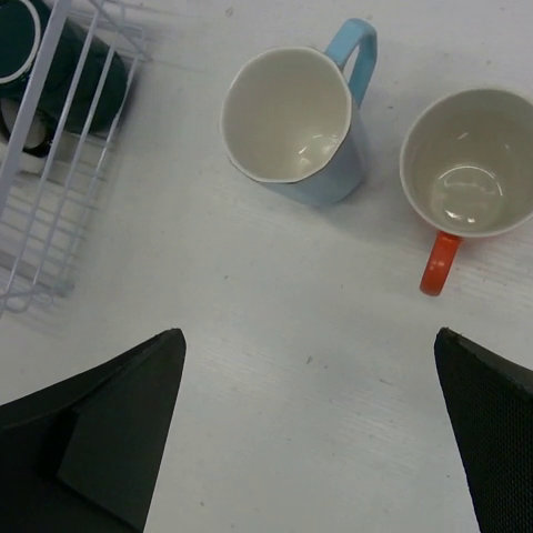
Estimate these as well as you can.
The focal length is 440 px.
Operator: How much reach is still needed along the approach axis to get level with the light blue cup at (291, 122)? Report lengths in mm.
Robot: Around 193mm
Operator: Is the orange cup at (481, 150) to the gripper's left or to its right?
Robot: Right
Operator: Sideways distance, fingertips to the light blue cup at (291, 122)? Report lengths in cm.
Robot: Left by 1.3cm
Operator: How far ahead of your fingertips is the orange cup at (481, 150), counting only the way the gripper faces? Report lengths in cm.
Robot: Around 16.6cm
